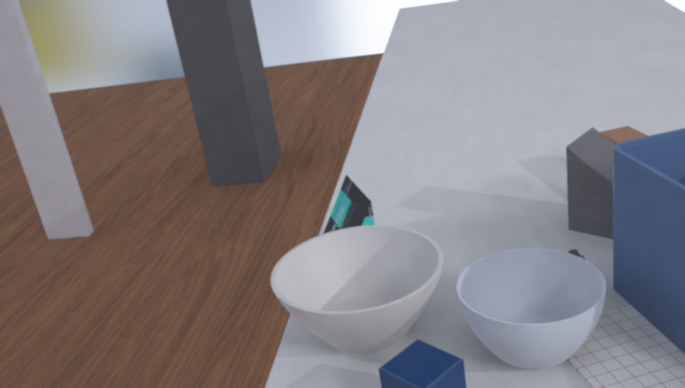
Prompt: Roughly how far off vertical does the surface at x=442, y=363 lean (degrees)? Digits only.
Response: 90

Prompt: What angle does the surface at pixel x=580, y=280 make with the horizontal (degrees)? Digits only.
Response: 74

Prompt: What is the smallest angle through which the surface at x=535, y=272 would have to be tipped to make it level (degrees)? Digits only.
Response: 73

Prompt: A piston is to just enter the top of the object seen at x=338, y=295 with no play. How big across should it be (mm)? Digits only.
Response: 122

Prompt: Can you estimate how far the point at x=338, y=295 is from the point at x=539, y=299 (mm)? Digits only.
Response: 156

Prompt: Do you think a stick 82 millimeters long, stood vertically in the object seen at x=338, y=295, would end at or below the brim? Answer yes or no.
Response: no

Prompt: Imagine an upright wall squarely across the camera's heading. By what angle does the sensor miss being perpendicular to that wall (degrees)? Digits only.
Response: 67

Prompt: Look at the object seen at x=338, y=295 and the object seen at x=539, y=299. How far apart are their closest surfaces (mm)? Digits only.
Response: 13

